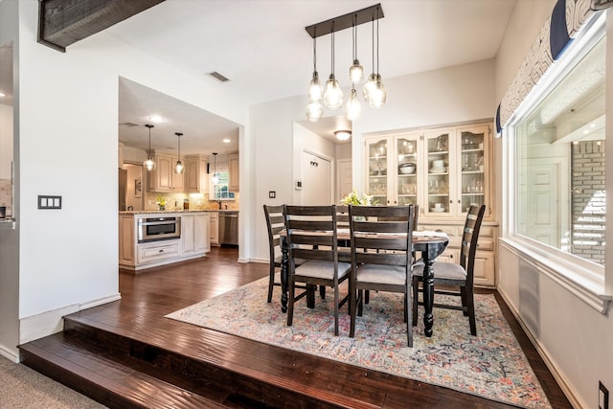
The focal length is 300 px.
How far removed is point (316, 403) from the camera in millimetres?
1475

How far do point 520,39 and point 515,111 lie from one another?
24.2 inches

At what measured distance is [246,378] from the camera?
5.47 ft

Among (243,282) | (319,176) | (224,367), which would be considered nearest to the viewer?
(224,367)

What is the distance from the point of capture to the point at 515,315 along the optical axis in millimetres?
2553

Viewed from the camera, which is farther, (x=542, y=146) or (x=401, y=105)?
(x=401, y=105)

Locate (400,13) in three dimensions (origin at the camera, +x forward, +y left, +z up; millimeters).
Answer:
(2709, -860, 1737)

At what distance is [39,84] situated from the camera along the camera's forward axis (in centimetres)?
240

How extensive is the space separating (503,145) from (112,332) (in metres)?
3.99

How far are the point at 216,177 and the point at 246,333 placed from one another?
611 centimetres

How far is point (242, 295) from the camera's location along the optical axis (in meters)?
3.12

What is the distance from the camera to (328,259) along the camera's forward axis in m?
2.24

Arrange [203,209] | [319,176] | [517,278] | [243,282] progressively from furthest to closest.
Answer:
[203,209], [319,176], [243,282], [517,278]

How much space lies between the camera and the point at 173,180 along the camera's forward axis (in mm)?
7414

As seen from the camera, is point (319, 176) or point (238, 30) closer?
point (238, 30)

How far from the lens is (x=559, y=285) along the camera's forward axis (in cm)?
166

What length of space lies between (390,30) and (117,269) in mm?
3641

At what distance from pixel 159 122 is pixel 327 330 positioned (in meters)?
4.25

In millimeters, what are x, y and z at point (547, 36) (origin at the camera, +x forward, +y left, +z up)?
(1629, -1320, 918)

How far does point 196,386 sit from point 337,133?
14.5ft

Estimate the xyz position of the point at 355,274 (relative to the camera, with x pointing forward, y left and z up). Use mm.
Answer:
(2150, -357, -506)

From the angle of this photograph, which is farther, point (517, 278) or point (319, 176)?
point (319, 176)

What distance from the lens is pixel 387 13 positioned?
8.88 feet
